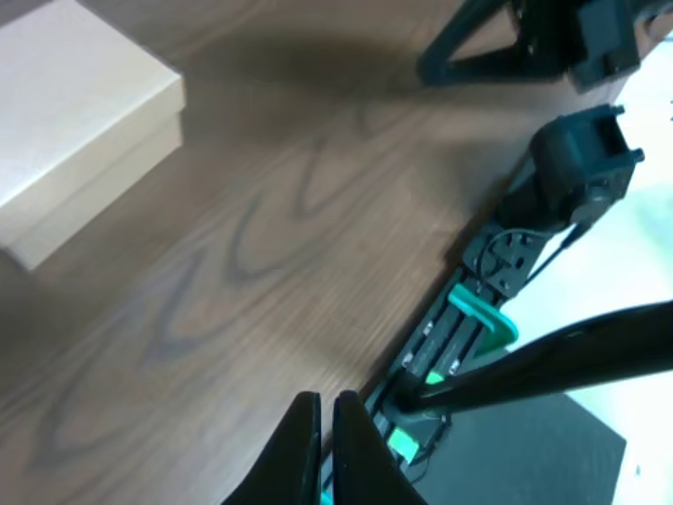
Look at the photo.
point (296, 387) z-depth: 40.4 cm.
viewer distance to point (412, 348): 42.7 cm.
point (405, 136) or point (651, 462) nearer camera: Point (405, 136).
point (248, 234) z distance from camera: 45.4 cm.
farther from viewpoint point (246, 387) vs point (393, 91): Point (393, 91).
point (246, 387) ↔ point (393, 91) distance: 40.4 cm.
